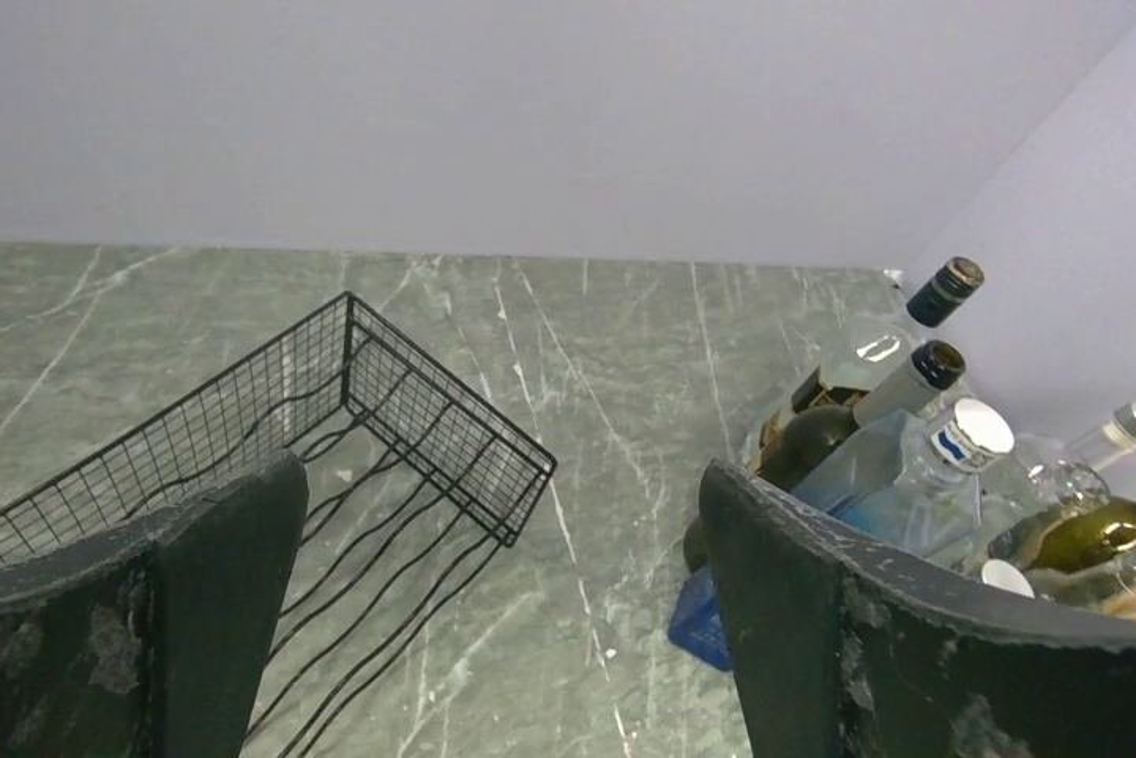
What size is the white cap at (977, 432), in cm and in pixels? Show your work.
True span ≈ 3.6 cm
Edges: (953, 466), (994, 410)
Apparent span = √((994 - 953)² + (466 - 410)²) = 69 px
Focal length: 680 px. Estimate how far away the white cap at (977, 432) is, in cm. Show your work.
Distance = focal length × true span / apparent span = 680 × 3.6 / 69 = 35.5 cm
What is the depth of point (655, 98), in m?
0.678
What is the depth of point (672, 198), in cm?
78.6
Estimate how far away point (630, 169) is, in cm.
73.9
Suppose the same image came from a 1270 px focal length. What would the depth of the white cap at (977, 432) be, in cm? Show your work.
Distance = focal length × true span / apparent span = 1270 × 3.6 / 69 = 66.3 cm
